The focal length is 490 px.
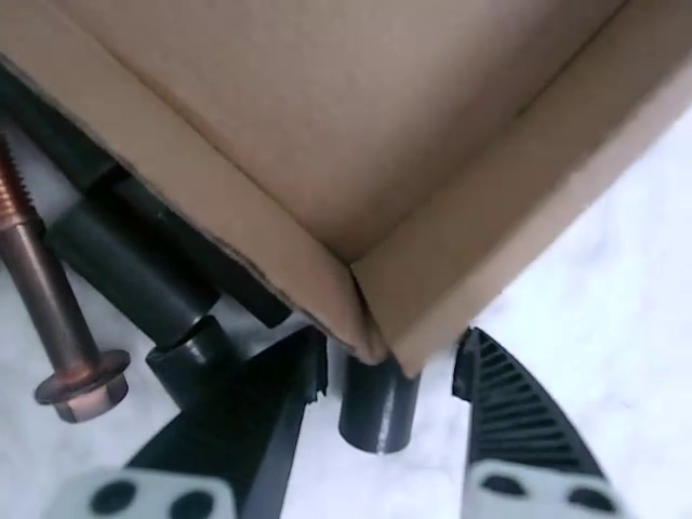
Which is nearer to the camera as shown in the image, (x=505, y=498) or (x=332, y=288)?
(x=505, y=498)

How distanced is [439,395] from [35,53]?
0.396ft

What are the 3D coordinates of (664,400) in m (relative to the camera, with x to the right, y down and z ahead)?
(0.088, 0.040, 0.140)

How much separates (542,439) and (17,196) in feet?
0.391

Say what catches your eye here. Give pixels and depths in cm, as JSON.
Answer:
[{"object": "cardboard box", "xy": [357, 163], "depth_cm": 11.7}, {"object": "black sleeve", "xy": [377, 407], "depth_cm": 11.4}]

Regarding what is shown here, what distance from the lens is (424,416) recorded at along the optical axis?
14.0cm

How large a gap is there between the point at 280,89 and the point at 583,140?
0.215 ft

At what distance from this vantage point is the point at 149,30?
0.107 metres

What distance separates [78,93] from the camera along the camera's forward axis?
0.269 ft

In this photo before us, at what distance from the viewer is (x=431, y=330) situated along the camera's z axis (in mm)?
83

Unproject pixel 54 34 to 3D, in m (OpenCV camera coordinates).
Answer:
(-0.058, -0.043, 0.093)

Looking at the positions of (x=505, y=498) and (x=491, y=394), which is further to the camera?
(x=491, y=394)

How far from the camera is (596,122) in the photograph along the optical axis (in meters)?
0.084

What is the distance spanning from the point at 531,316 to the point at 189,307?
0.088m

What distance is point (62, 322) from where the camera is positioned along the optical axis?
0.113 metres

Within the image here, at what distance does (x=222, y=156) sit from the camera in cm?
11.3

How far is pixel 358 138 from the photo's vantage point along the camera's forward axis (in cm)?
11.5
